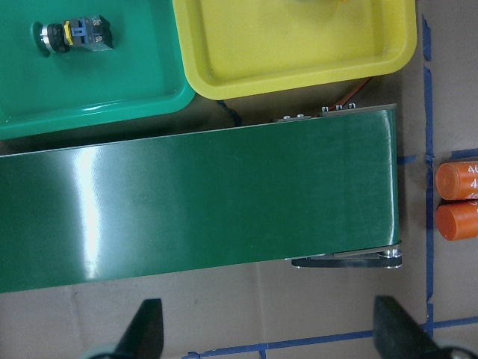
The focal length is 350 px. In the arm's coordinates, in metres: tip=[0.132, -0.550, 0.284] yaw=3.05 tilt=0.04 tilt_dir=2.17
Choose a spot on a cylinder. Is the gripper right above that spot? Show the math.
Cylinder: at (457, 177)
Going straight down, the gripper lands at: (247, 210)
Gap right in the picture ≈ 0.253 m
Gap up in the picture ≈ 0.026 m
Picture right, in the arm's axes = (cos(yaw), sin(yaw)) = (cos(3.05), sin(3.05)) = (-0.996, 0.091)
Picture up, in the arm's axes = (-sin(yaw), cos(yaw)) = (-0.091, -0.996)
Move = gap right × picture right + gap up × picture up = 0.253 × (-0.996, 0.091) + 0.026 × (-0.091, -0.996) = (-0.254, -0.003) m
Goal = tip + move = (0.132, -0.550) + (-0.254, -0.003) = (-0.122, -0.553) m
Length of the move = √((-0.254)² + (-0.003)²) = 0.254 m
Lined up (within 0.02 m)? 0.254 ≥ 0.02, so no
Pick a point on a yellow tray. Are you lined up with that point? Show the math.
Yellow tray: at (244, 48)
Going straight down, the gripper lands at: (247, 210)
Gap right in the picture ≈ 0.001 m
Gap up in the picture ≈ 0.182 m
Picture right, in the arm's axes = (cos(yaw), sin(yaw)) = (cos(3.05), sin(3.05)) = (-0.996, 0.091)
Picture up, in the arm's axes = (-sin(yaw), cos(yaw)) = (-0.091, -0.996)
Move = gap right × picture right + gap up × picture up = 0.001 × (-0.996, 0.091) + 0.182 × (-0.091, -0.996) = (-0.018, -0.181) m
Goal = tip + move = (0.132, -0.550) + (-0.018, -0.181) = (0.114, -0.731) m
Length of the move = √((-0.018)² + (-0.181)²) = 0.182 m
Lined up (within 0.02 m)? 0.182 ≥ 0.02, so no
